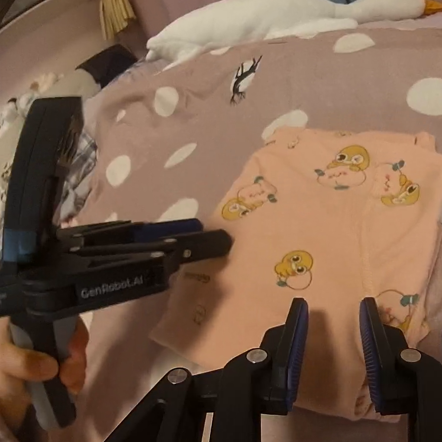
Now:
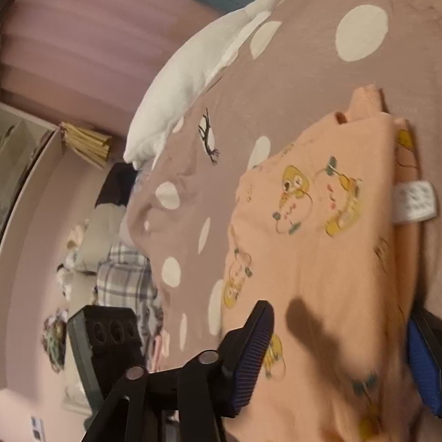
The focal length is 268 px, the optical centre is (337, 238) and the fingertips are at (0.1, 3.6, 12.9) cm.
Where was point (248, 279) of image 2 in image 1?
[269, 203]
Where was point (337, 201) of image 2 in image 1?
[390, 187]
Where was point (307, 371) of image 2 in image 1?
[342, 286]
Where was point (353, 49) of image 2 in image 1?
[419, 103]
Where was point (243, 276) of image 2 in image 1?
[263, 200]
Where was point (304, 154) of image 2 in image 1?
[378, 146]
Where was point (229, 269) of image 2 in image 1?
[239, 189]
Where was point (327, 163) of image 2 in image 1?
[396, 161]
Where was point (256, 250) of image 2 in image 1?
[285, 186]
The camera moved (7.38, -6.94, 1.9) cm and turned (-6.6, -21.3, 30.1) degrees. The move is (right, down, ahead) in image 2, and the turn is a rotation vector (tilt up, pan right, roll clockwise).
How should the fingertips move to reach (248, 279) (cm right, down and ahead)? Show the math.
Match in image 1: (269, 203)
Lens distortion: small
Corrected for the turn = (269, 203) rotated by (6.6, 21.3, -30.1) degrees = (349, 187)
Shift in x = 349 - 248 = 101 px
Pixels from centre = 349 - 337 = 12 px
Depth = (focal length × move right - pixels from centre × move ahead) / shift = (268 × 7.38 - 12 × 1.9) / 101 = (1977.84 - 22.8) / 101 = 1955.04 / 101 = 19.4 cm
Right of the camera ≈ -6.7 cm
Down from the camera ≈ 3.1 cm
Offset = (right, down, depth) - fingertips = (-6.7, 3.1, 19.4) - (0.1, 3.6, 12.9) = (-6.8, -0.5, 6.5) cm
Would closing now pinch that exact spot? no
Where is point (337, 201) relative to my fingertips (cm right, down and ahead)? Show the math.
Match in image 1: (390, 187)
Lens distortion: small
Corrected for the turn = (390, 187) rotated by (6.6, 21.3, -30.1) degrees = (456, 94)
Shift in x = 456 - 337 = 119 px
Pixels from centre = 456 - 337 = 119 px
Depth = (focal length × move right - pixels from centre × move ahead) / shift = (268 × 7.38 - 119 × 1.9) / 119 = (1977.84 - 226.1) / 119 = 1751.74 / 119 = 14.7 cm
Right of the camera = (x - centre x) × depth / focal length = (337 - 337) × 14.7 / 268 = 0.0 cm
Down from the camera = (y - centre y) × depth / focal length = (201 - 238) × 14.7 / 268 = -2.0 cm
Offset = (right, down, depth) - fingertips = (0.0, -2.0, 14.7) - (0.1, 3.6, 12.9) = (-0.1, -5.6, 1.8) cm
Would closing now pinch that exact spot? no
